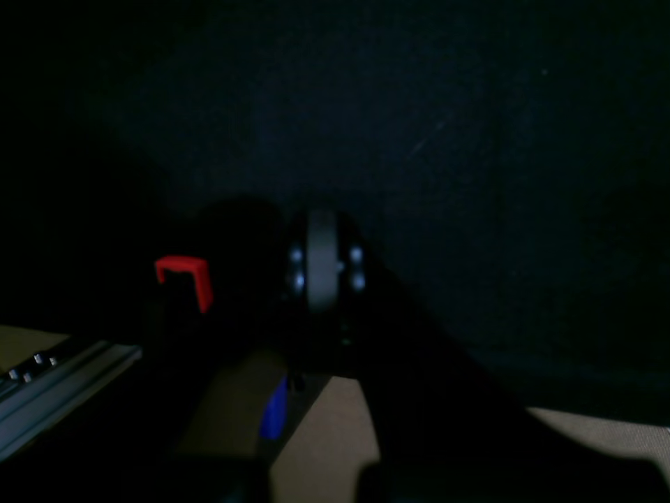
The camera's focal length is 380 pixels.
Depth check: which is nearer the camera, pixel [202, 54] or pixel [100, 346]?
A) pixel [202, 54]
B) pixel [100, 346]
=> A
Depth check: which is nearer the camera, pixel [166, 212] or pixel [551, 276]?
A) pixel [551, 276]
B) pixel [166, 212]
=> A
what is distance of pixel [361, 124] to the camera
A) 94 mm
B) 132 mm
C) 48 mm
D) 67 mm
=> B
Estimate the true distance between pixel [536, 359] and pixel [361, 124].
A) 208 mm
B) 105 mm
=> B
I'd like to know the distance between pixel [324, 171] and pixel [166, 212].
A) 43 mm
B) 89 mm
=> B
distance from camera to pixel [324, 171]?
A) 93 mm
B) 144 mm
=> B
